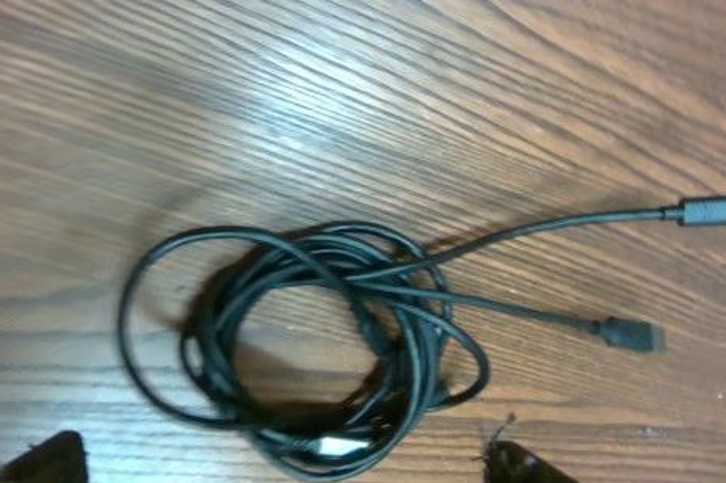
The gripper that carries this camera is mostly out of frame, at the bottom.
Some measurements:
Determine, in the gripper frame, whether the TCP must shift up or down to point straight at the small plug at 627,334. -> down
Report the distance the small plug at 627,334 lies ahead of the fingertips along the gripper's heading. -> 15.2 cm
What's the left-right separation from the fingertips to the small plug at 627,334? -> right by 17.3 cm
